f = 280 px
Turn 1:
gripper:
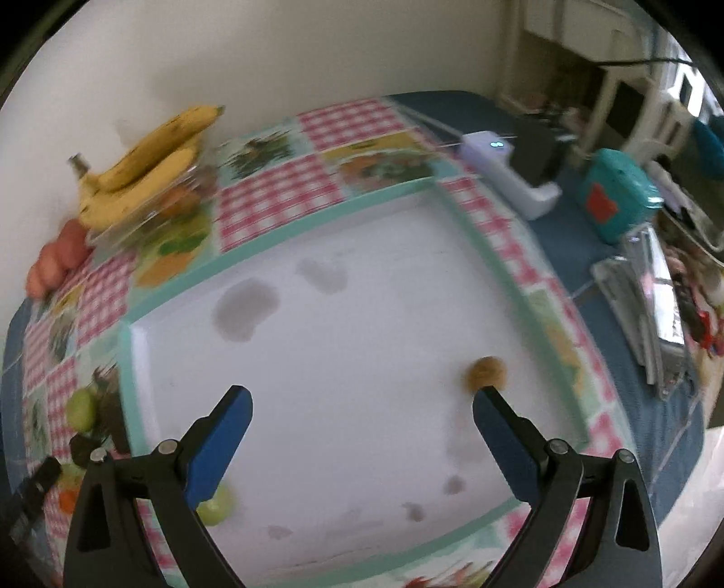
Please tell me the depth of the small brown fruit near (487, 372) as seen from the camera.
147 mm
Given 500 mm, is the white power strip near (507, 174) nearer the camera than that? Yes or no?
Yes
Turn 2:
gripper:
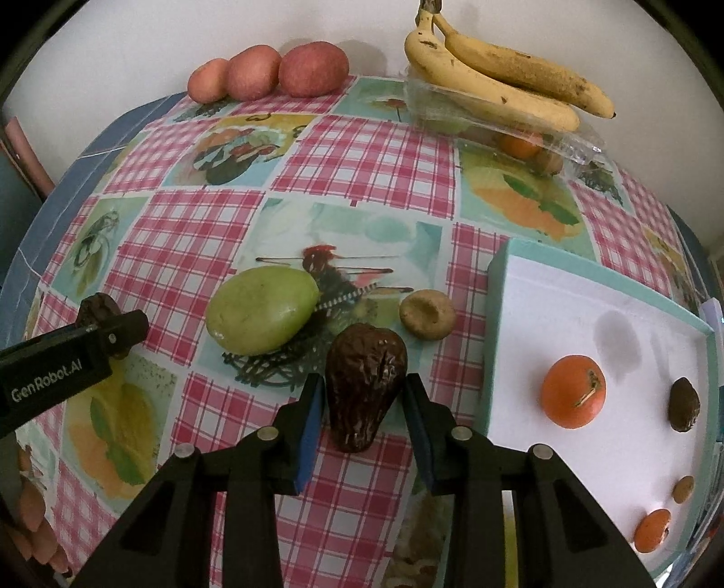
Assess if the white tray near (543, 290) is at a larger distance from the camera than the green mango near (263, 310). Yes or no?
Yes
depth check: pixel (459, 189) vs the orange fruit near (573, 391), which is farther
Pixel (459, 189)
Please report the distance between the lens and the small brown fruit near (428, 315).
119 mm
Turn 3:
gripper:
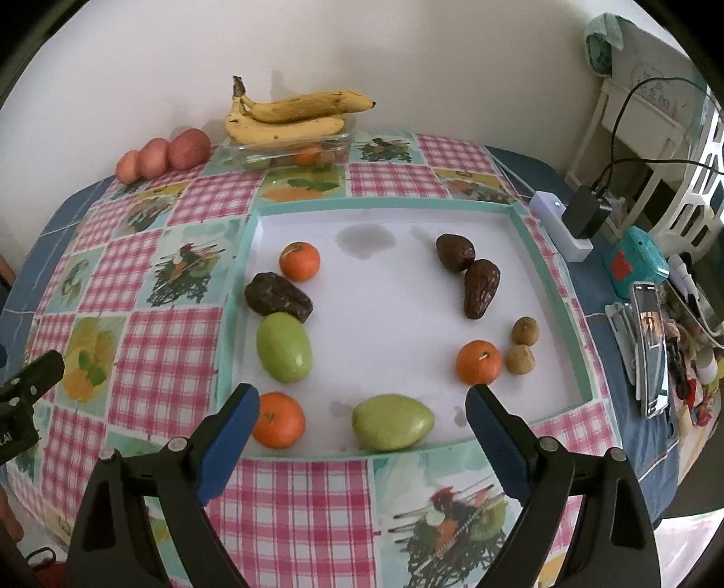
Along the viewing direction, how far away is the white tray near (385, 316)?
230 mm
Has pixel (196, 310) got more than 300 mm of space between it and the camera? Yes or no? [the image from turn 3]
No
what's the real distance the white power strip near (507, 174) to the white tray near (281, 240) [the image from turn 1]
217 mm
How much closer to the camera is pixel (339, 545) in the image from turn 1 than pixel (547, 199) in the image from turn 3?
182 mm
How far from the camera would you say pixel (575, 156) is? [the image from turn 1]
275 mm
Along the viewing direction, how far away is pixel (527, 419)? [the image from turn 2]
113 mm
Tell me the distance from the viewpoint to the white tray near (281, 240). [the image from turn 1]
198 mm
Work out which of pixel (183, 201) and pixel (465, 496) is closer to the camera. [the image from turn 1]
Pixel (465, 496)
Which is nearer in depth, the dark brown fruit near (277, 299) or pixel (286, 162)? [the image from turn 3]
The dark brown fruit near (277, 299)
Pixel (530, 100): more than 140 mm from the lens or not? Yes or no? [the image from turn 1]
Yes
